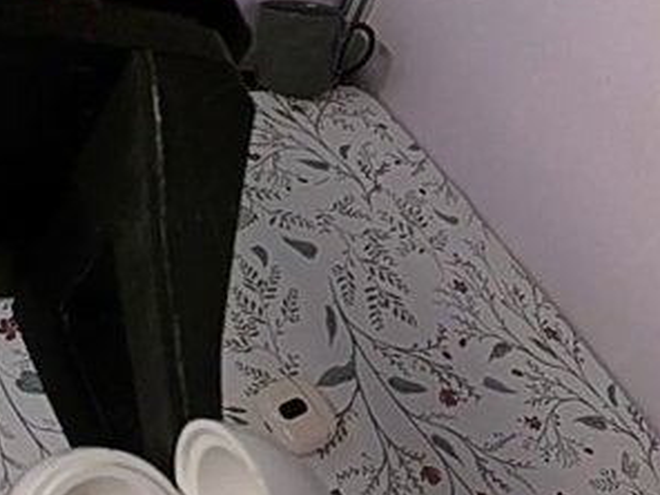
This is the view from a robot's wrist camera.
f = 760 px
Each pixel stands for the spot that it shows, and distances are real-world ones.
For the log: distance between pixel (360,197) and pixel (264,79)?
~18.5 centimetres
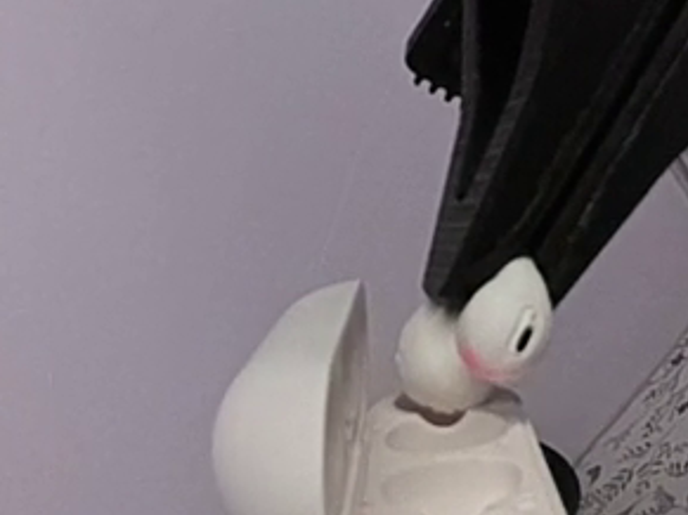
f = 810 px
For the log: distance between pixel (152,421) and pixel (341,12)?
~35.7 centimetres
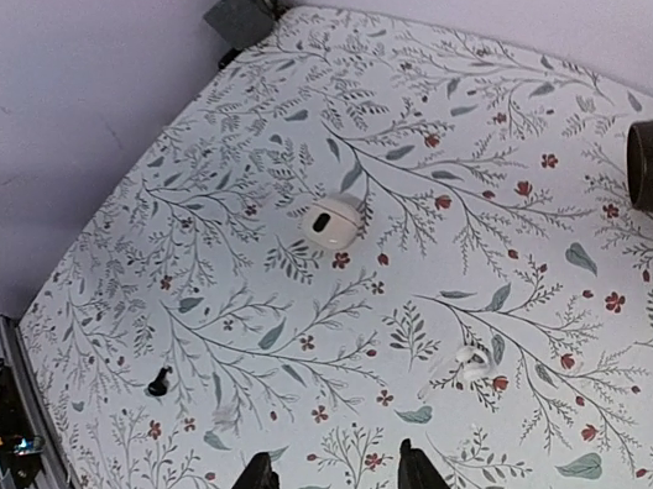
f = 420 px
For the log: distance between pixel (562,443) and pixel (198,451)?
~30.2 centimetres
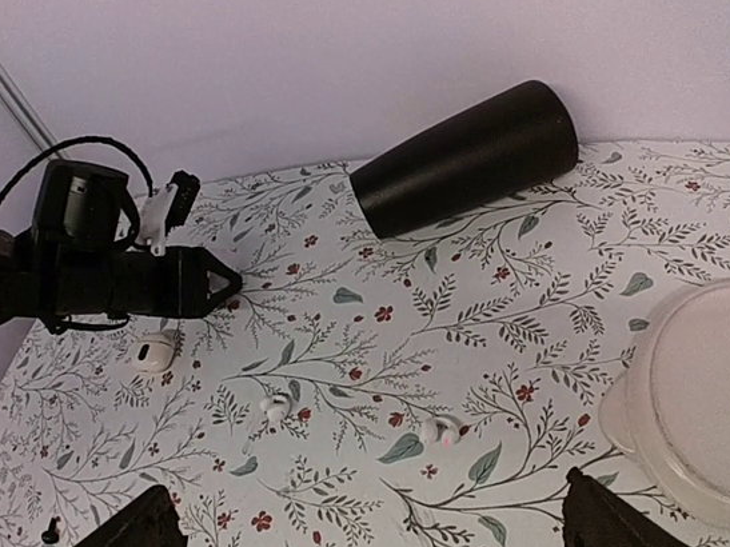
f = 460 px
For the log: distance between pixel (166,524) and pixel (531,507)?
~24.1 centimetres
